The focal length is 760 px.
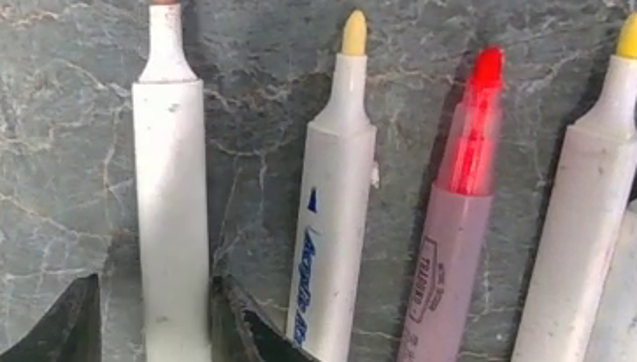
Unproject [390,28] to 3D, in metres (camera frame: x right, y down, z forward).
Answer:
(0.012, -0.028, 0.144)

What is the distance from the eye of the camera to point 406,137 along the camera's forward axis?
0.15 metres

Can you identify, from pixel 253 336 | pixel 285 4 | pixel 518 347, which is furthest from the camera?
pixel 518 347

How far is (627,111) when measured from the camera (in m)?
0.15

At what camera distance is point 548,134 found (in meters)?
0.15

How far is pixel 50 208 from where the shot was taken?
14.7 centimetres

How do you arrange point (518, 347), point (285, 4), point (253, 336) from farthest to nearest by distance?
point (518, 347), point (285, 4), point (253, 336)

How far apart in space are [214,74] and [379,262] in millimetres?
50

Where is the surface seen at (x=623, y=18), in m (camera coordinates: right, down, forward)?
(0.053, -0.029, 0.149)

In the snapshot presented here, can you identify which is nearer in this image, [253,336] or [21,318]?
[253,336]

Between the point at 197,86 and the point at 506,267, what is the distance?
72 millimetres

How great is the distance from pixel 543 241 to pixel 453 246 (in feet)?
0.06

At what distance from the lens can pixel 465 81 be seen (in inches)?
5.86

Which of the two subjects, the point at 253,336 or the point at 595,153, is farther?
the point at 595,153

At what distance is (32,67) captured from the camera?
0.456ft

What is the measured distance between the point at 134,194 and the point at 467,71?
0.221ft

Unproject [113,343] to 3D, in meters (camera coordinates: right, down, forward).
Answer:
(-0.044, 0.035, 0.158)

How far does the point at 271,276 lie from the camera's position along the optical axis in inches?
6.18

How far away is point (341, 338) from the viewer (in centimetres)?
15.4

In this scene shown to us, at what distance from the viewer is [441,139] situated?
0.15 m

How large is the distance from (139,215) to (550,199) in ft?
0.25

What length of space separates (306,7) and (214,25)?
17mm
